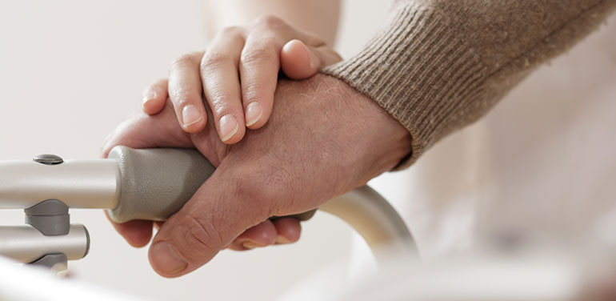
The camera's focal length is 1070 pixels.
[request] At what distance from the camera does the spot at pixel (390,94) appear? In centimeters, please. Roughly is fine.
[reply] roughly 70 cm
[request] Guess how far the gray plastic joint connector at pixel (49,218) is from the lens. In centimeters, please. Roughly is fine.
[reply] roughly 60 cm
[request] The gray foam grip at pixel (159,182): more than 29 cm from the lens or not? Yes or no?
[reply] yes
[request] Is the camera more than 40 cm away from the spot at pixel (325,146)? Yes or no?
[reply] yes
[request] What is the distance between the camera and the spot at pixel (294,205)? In centimeters, please. Roughly is fine.
[reply] roughly 67 cm
